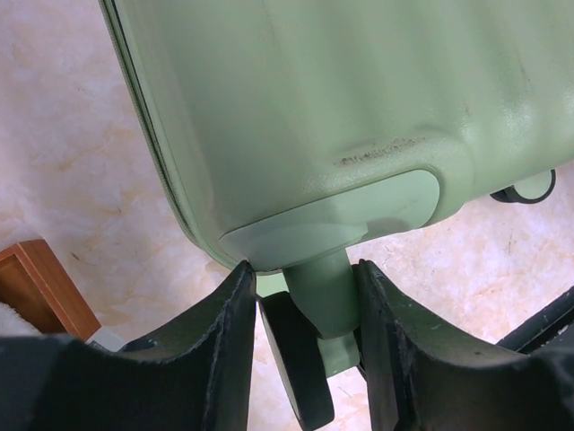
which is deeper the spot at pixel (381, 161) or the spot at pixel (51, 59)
spot at pixel (51, 59)
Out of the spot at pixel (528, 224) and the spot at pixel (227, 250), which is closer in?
spot at pixel (227, 250)
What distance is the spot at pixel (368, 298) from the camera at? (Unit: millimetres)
110
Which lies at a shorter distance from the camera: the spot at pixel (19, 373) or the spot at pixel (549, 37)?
spot at pixel (19, 373)
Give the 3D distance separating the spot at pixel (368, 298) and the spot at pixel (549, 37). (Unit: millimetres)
109
